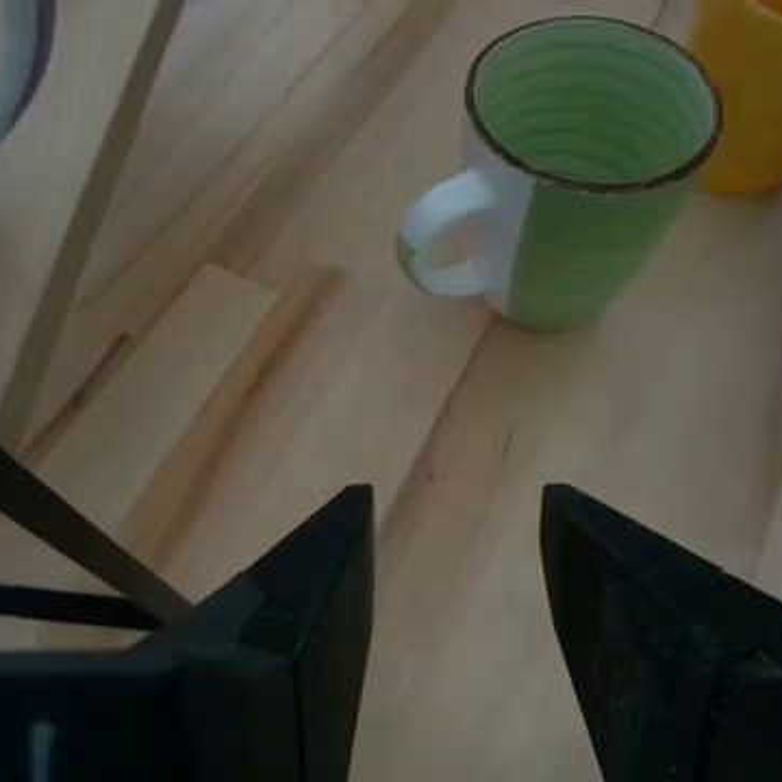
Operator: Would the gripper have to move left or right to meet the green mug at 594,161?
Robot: right
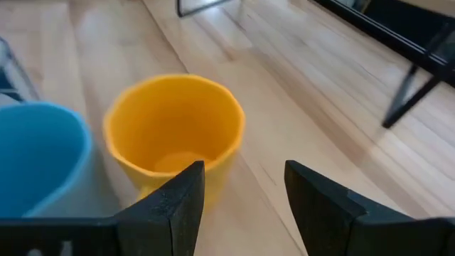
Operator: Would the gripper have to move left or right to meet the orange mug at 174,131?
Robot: left
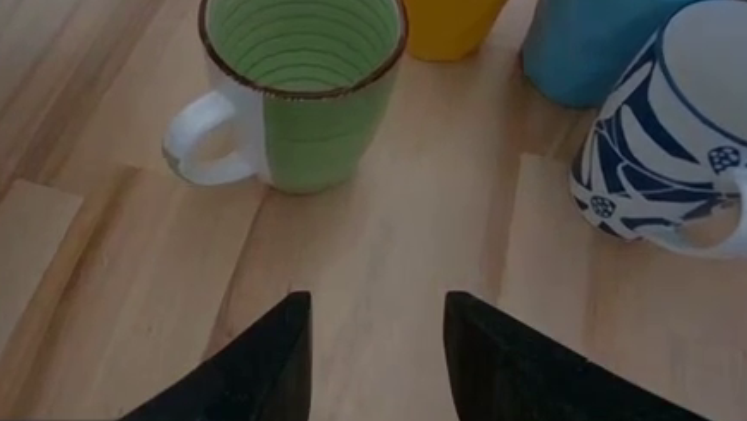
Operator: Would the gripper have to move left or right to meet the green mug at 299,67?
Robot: left
